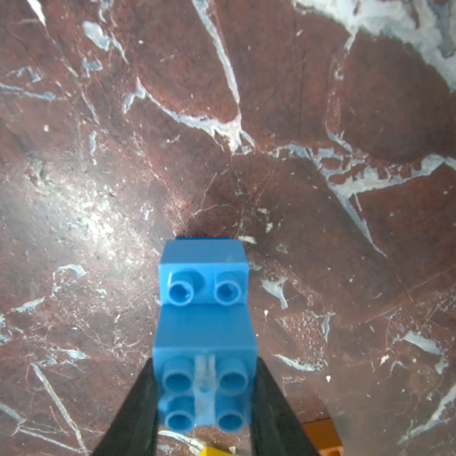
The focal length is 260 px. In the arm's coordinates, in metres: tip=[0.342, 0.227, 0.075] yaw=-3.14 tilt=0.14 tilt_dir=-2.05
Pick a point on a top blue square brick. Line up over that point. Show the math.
Top blue square brick: at (206, 335)
Spot straight below the gripper: (204, 370)
Gap right in the image ≈ 0.000 m
Gap up in the image ≈ 0.022 m
Image right, in the arm's axes = (cos(yaw), sin(yaw)) = (cos(-3.14), sin(-3.14)) = (-1.000, -0.002)
Image up, in the arm's axes = (-sin(yaw), cos(yaw)) = (0.002, -1.000)
Move = gap right × image right + gap up × image up = 0.000 × (-1.000, -0.002) + 0.022 × (0.002, -1.000) = (0.000, -0.022) m
Goal = tip + move = (0.342, 0.227) + (0.000, -0.022) = (0.342, 0.205) m
Length of the move = √(0.000² + (-0.022)²) = 0.022 m
Lined up already (within 0.02 m)? 0.022 ≥ 0.02, so no
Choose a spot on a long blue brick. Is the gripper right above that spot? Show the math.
Long blue brick: at (204, 272)
Spot straight below the gripper: (204, 370)
Gap right in the image ≈ 0.000 m
Gap up in the image ≈ 0.034 m
Image right, in the arm's axes = (cos(yaw), sin(yaw)) = (cos(-3.14), sin(-3.14)) = (-1.000, -0.002)
Image up, in the arm's axes = (-sin(yaw), cos(yaw)) = (0.002, -1.000)
Move = gap right × image right + gap up × image up = 0.000 × (-1.000, -0.002) + 0.034 × (0.002, -1.000) = (0.000, -0.034) m
Goal = tip + move = (0.342, 0.227) + (0.000, -0.034) = (0.342, 0.193) m
Length of the move = √(0.000² + (-0.034)²) = 0.034 m
Lined up (within 0.02 m)? 0.034 ≥ 0.02, so no
